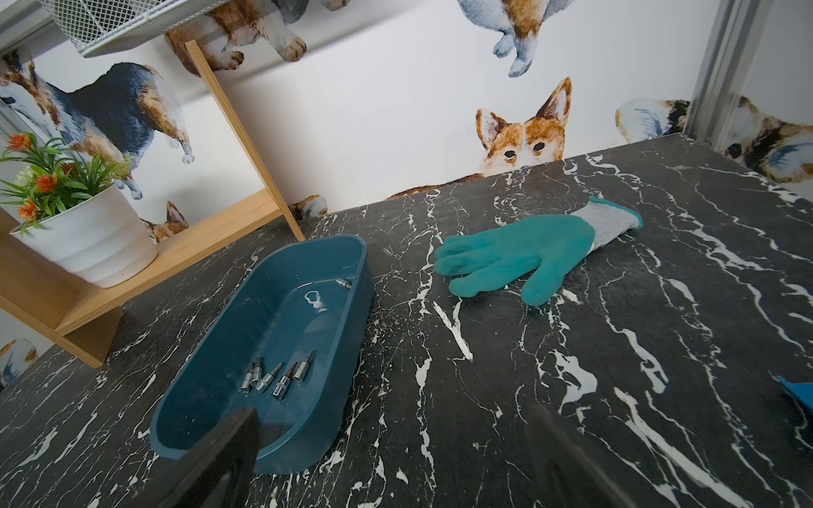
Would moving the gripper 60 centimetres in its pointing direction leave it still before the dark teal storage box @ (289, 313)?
Nope
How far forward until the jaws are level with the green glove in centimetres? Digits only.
23.0
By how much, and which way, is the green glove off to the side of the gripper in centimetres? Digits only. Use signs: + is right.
16.8
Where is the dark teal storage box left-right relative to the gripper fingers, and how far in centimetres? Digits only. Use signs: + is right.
-14.7
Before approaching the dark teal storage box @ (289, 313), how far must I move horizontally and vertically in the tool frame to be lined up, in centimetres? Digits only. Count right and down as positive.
-14.7, 15.1
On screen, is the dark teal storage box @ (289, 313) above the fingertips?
Yep
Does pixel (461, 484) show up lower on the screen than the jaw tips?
Yep
